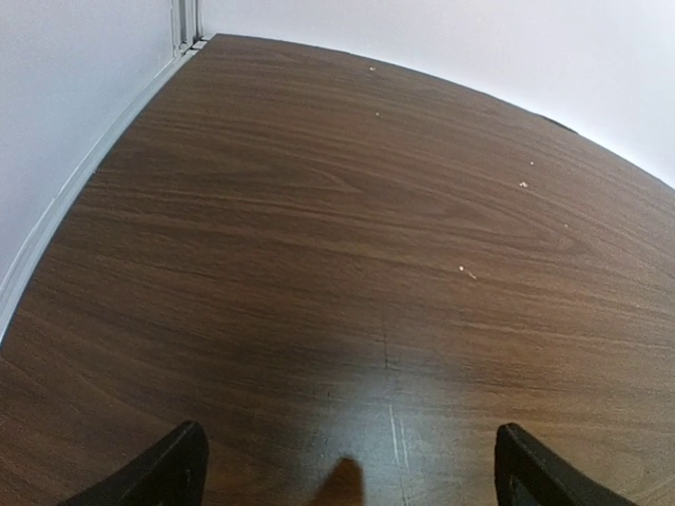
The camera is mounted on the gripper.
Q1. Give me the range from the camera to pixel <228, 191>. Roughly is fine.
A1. 9 in

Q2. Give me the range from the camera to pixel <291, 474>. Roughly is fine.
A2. 6 in

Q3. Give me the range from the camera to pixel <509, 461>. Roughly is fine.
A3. 3 in

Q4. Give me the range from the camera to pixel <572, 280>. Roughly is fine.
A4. 10 in

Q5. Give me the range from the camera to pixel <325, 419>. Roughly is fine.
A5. 6 in

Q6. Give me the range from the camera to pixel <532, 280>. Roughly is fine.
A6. 9 in

